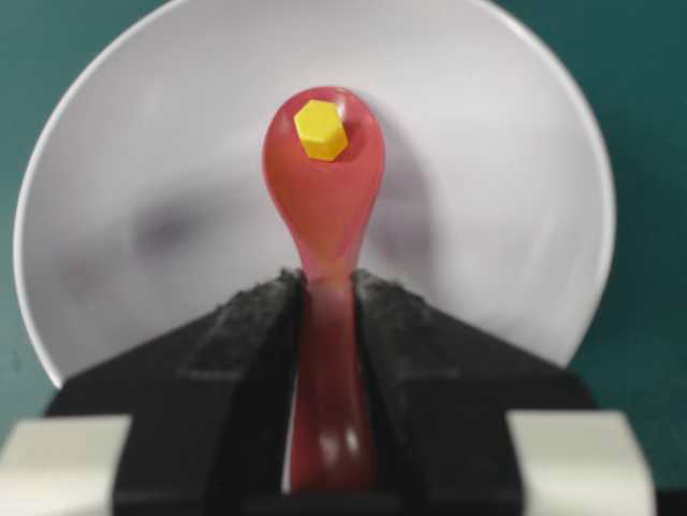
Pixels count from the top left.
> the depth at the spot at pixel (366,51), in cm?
21
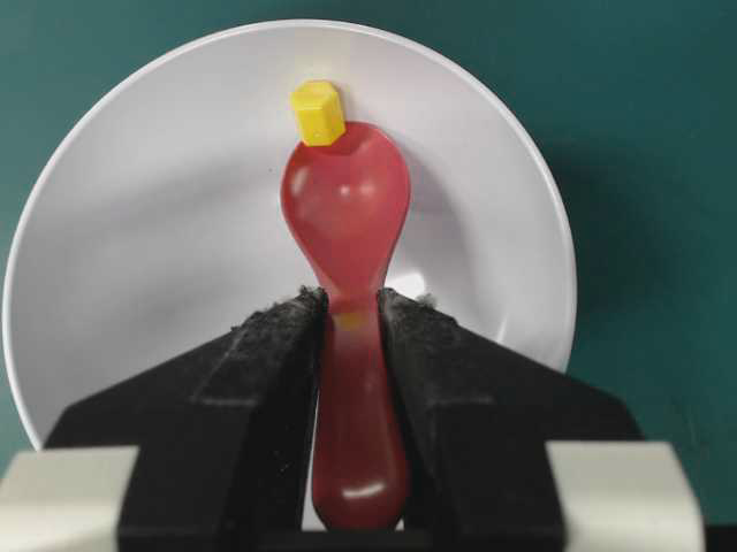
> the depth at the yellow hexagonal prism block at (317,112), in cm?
20
